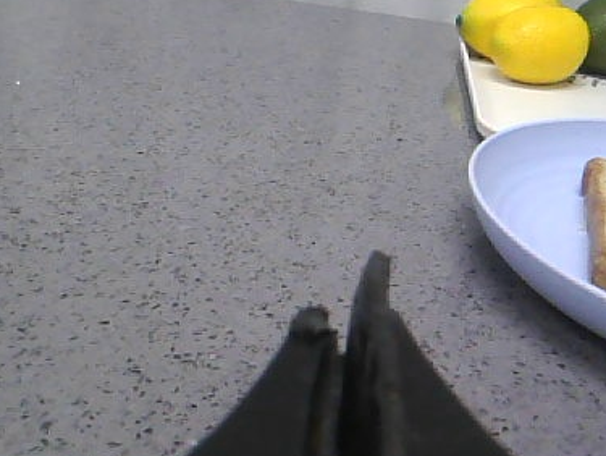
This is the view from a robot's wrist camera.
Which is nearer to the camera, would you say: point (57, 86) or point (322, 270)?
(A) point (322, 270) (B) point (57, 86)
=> A
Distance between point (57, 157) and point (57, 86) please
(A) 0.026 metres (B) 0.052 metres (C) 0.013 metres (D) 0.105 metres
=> D
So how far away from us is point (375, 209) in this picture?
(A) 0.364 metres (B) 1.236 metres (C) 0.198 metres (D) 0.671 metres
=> A
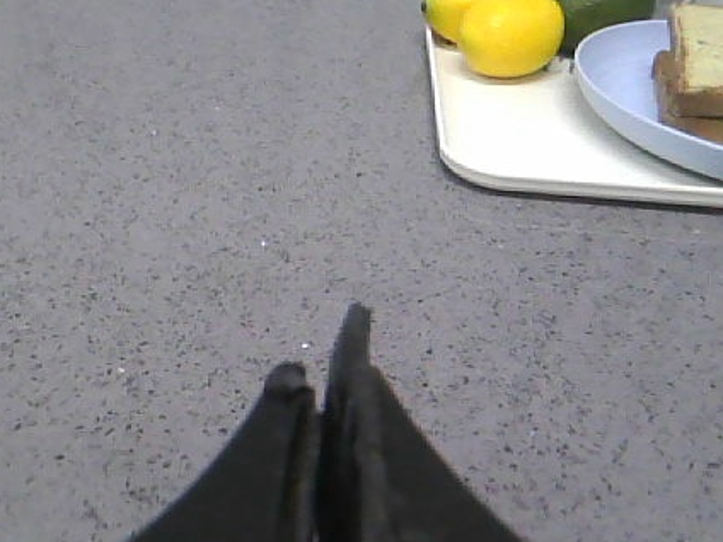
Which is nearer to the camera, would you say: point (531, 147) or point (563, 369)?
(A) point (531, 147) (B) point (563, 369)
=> B
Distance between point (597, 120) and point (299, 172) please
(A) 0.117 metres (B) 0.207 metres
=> B
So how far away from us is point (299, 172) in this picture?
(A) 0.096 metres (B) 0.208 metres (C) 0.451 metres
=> C
